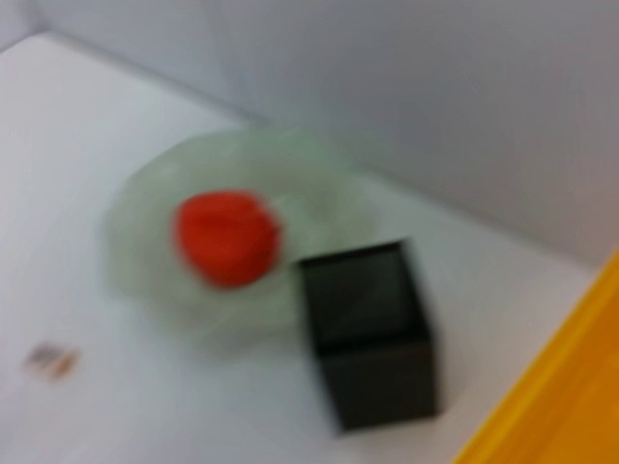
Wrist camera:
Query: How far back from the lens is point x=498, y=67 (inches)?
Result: 15.4 in
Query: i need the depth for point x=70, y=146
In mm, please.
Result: 642 mm
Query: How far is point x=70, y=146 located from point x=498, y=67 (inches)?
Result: 18.2 in
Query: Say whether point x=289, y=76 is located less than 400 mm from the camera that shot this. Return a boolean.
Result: False
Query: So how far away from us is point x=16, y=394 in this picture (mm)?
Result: 455 mm
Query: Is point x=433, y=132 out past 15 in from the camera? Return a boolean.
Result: True
